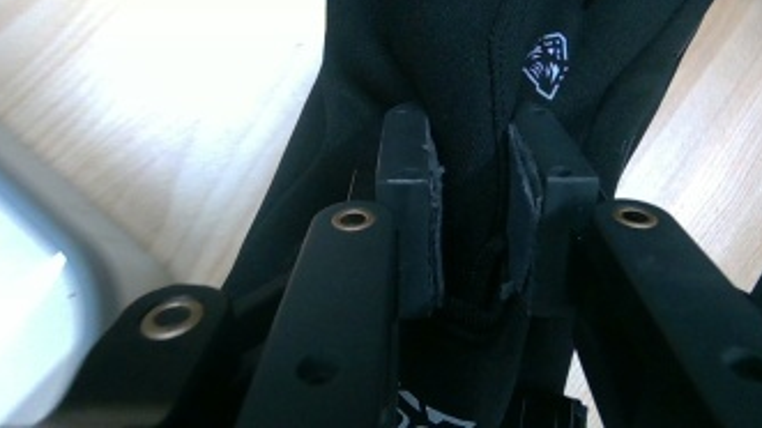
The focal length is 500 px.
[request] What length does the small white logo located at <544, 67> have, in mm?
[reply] 14 mm.
